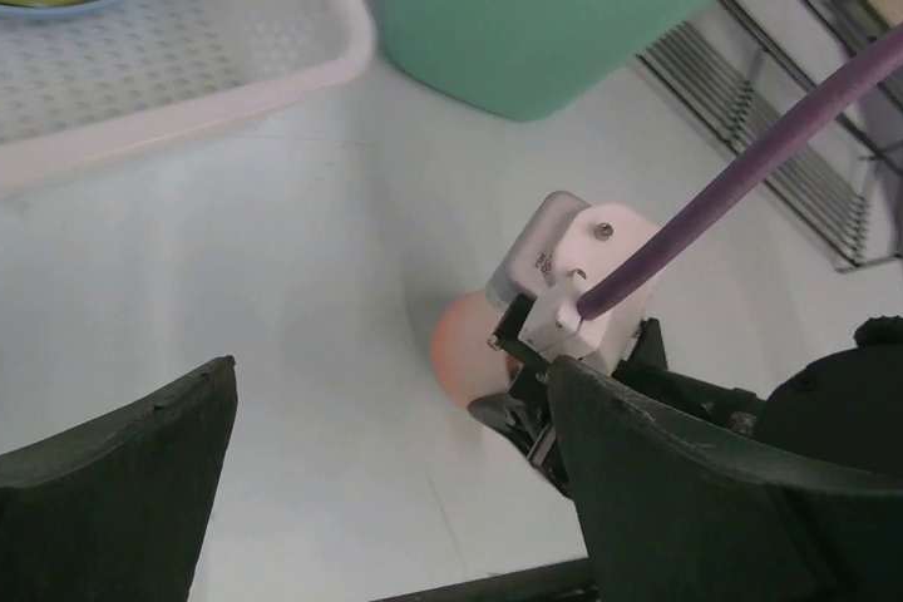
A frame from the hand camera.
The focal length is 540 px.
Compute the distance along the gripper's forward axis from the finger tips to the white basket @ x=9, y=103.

Approx. 203 mm.

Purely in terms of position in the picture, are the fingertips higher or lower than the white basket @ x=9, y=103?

In the picture, the fingertips appear lower than the white basket @ x=9, y=103.

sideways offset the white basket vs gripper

221 mm left or so.

